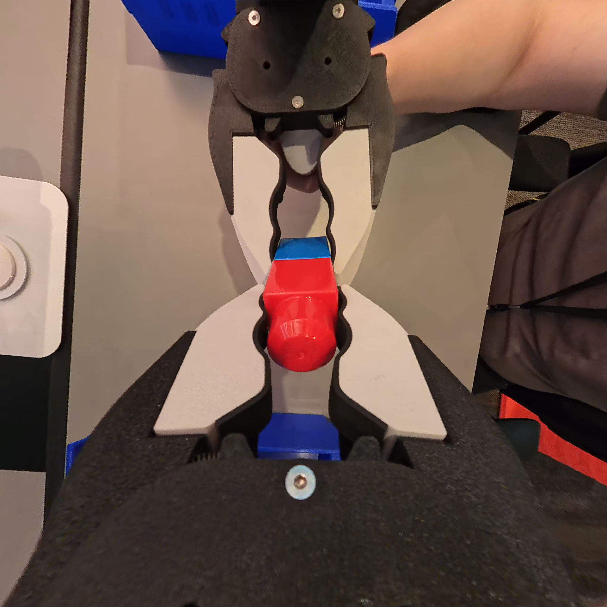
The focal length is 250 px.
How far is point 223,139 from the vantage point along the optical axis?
139 mm

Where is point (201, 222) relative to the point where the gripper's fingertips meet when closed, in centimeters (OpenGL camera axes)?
(-13.6, 10.1, -19.7)

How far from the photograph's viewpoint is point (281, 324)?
9.4 cm

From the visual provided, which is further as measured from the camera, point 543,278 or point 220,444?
point 543,278

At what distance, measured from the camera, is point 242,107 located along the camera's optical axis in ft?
0.445

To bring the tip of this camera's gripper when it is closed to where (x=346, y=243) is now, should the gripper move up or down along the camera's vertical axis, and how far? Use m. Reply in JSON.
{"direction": "up", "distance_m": 0.026}

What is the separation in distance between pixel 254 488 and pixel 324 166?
0.469 feet

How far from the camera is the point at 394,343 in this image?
90mm

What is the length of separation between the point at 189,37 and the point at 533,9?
0.355 meters

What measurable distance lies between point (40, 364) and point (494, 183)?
677 millimetres

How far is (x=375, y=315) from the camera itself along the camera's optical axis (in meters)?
0.104

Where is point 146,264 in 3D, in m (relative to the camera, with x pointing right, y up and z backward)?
(-0.210, 0.052, -0.341)

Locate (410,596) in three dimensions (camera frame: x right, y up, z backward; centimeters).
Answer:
(1.6, -4.3, -3.7)

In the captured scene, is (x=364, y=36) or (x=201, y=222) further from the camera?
(x=201, y=222)

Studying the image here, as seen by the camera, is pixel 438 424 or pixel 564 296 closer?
pixel 438 424

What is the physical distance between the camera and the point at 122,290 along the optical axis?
341 mm

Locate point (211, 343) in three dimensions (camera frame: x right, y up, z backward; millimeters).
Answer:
(-32, -14, -88)

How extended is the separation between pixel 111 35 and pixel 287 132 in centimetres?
35.7

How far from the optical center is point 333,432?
0.321 m

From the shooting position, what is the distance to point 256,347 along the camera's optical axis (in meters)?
0.087

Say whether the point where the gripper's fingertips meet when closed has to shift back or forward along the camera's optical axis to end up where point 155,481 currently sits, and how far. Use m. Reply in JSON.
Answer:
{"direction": "back", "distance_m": 0.092}

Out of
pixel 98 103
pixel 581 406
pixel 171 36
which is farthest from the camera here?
pixel 581 406

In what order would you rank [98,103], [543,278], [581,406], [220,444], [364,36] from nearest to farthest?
[220,444] < [364,36] < [98,103] < [543,278] < [581,406]

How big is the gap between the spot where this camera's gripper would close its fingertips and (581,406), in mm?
698

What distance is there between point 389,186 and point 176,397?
1.237 ft

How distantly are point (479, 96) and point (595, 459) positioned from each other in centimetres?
129.3

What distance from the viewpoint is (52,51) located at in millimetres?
312
